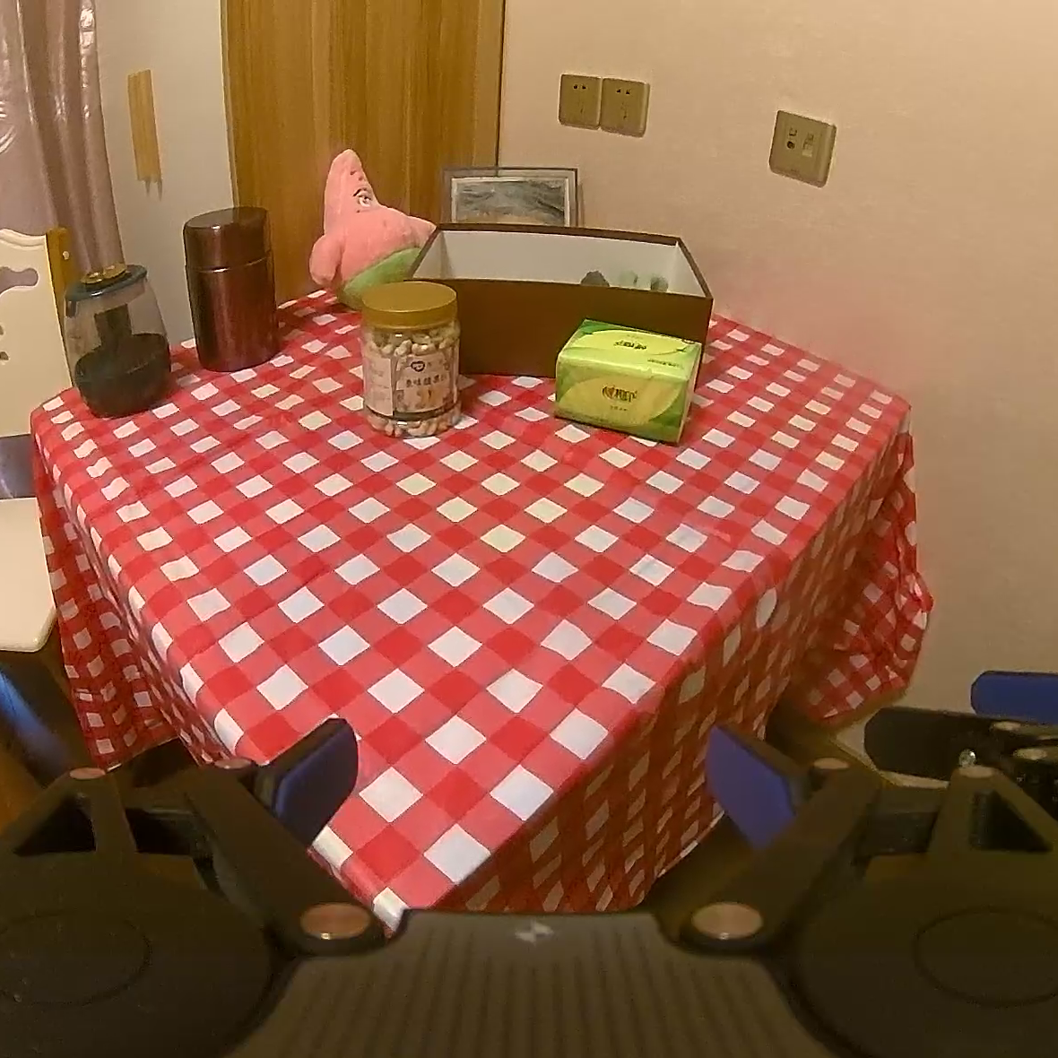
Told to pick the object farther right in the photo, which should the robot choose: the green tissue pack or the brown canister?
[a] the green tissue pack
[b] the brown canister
[a] the green tissue pack
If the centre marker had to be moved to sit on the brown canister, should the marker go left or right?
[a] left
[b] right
[a] left
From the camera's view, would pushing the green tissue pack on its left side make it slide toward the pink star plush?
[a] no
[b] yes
[a] no
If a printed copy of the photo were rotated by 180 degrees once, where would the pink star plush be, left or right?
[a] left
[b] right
[b] right
